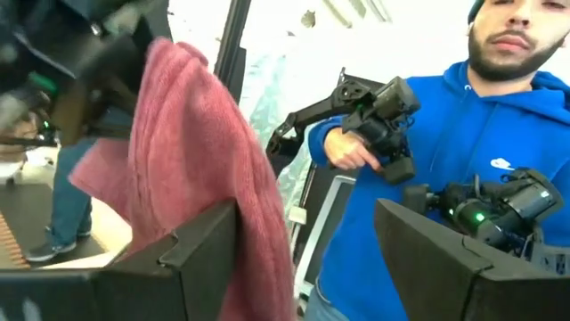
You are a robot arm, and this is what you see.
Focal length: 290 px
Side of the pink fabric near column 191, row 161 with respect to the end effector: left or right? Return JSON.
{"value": "left"}
